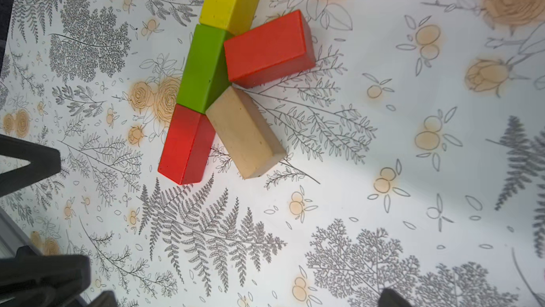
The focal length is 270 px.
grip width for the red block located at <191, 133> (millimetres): 38
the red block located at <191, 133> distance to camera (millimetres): 215
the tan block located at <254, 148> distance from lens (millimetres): 189
